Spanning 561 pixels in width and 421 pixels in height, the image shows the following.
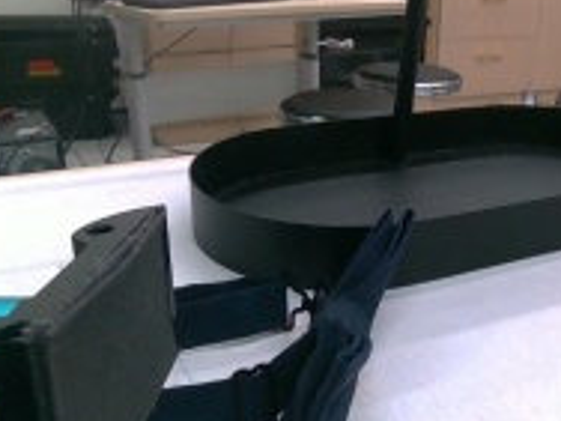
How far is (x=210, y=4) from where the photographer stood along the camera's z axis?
151.4 cm

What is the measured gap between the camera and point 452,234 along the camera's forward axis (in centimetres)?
27.3

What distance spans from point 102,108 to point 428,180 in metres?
2.57

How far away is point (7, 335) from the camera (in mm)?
68

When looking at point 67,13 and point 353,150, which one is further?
point 67,13

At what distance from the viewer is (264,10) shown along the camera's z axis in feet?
4.88

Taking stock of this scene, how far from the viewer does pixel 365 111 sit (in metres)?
1.49

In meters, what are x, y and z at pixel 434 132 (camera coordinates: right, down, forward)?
(0.106, -0.053, 0.436)

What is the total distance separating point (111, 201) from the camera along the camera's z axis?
37.8 cm

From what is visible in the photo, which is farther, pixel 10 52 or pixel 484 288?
pixel 10 52

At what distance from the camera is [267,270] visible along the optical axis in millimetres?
279

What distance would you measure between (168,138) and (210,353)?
2443 millimetres

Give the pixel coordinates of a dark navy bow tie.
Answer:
[338, 350]

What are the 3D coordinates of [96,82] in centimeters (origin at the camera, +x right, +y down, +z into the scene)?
(-74.0, -52.6, 275.5)

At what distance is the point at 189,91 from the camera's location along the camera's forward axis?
78.87 inches

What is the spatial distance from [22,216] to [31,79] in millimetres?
2555

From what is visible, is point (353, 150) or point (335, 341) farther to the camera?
point (353, 150)

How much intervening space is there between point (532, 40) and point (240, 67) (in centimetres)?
181.2
